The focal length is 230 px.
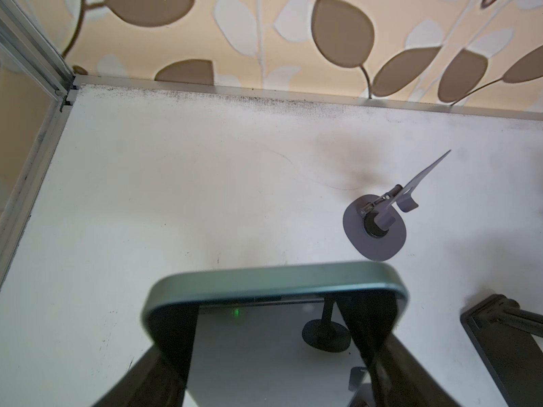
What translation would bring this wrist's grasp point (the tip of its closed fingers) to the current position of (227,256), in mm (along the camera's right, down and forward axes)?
(-56, 9, 185)

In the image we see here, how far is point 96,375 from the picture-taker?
233 millimetres

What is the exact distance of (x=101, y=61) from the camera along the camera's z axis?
361 mm

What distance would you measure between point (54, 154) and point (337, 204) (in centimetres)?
38.3

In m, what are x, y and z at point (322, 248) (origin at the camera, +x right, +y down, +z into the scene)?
(0.065, 0.054, 0.290)

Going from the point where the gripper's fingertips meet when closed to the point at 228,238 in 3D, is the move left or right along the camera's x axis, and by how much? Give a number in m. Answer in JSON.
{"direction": "left", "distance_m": 0.056}

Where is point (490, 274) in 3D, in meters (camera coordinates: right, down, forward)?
(0.292, 0.088, 0.292)

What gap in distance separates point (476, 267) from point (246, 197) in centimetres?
32.0

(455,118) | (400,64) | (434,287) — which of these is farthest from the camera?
(455,118)

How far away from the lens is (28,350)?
23.7 cm

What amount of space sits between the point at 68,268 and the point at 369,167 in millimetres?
400

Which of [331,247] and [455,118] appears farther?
[455,118]

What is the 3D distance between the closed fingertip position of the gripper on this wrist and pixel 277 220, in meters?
0.207

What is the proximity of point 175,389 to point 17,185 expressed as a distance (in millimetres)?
419

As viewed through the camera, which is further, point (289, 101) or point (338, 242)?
point (289, 101)

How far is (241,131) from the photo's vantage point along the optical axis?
0.343 meters

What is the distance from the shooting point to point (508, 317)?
0.783 feet

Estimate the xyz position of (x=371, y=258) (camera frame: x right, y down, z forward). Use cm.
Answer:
(12.9, 6.6, 28.8)

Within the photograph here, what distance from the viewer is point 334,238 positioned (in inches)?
11.63

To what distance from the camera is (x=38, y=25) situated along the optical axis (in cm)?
31.8

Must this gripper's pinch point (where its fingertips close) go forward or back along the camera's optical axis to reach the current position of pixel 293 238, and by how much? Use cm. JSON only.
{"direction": "forward", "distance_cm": 19.8}

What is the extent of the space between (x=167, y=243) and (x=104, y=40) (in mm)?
289

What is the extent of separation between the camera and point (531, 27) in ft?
0.964

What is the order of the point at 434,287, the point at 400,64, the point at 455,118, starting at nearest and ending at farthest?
the point at 434,287 < the point at 400,64 < the point at 455,118

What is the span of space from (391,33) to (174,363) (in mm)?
404

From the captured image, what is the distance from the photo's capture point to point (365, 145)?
1.146 ft

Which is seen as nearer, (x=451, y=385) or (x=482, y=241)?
(x=451, y=385)
